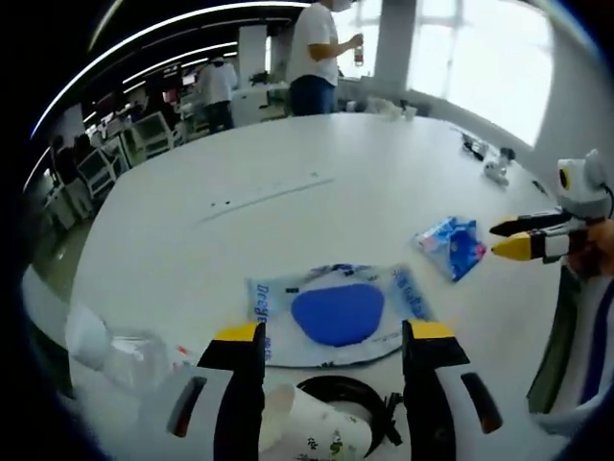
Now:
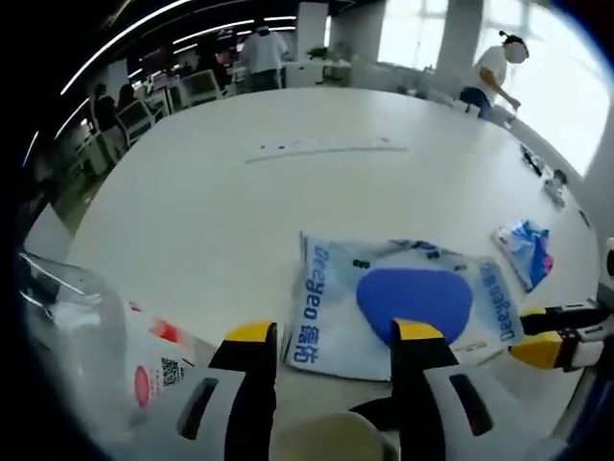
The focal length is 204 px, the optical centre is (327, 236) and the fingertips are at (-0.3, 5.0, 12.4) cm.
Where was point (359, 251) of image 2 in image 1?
[290, 281]
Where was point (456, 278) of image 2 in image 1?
[369, 287]
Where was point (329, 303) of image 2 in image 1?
[273, 321]
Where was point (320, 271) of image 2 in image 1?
[263, 300]
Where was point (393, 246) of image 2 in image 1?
[315, 273]
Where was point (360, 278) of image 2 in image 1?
[292, 300]
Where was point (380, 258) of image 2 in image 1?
[306, 283]
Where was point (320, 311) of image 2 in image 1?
[268, 326]
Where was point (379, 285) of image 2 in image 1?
[308, 303]
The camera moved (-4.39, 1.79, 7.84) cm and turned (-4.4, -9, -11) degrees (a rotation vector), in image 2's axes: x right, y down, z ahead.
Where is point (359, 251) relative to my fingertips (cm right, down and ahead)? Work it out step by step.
In image 1: (290, 281)
Lens distortion: small
Without the rotation = (290, 281) rotated by (4.4, 9, 11) degrees = (316, 260)
Shift in x = 316 − 359 = -43 px
Pixels from centre = 316 − 327 = -11 px
Depth = (focal length × move right − pixels from centre × move ahead) / shift = (204 × (-4.39) − (-11) × 7.84) / (-43) = (-895.56 − (-86.24)) / (-43) = -809.32 / (-43) = 18.8 cm
Right of the camera = (x − centre x) × depth / focal length = (359 − 327) × 18.8 / 204 = 2.9 cm
Down from the camera = (y − centre y) × depth / focal length = (251 − 236) × 18.8 / 204 = 1.4 cm
From the fingertips = (right, down, depth) − fingertips = (2.9, 1.4, 18.8) − (-0.3, 5.0, 12.4) = (3.2, -3.6, 6.4) cm
Between the fingers? no
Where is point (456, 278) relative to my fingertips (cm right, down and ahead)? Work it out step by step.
In image 1: (369, 287)
Lens distortion: too large to triangulate
Depth ≈ 16.6 cm
Right of the camera ≈ 12.4 cm
Down from the camera ≈ 4.0 cm
From the fingertips = (right, down, depth) − fingertips = (12.4, 4.0, 16.6) − (-0.3, 5.0, 12.4) = (12.7, -1.0, 4.2) cm
Between the fingers? no
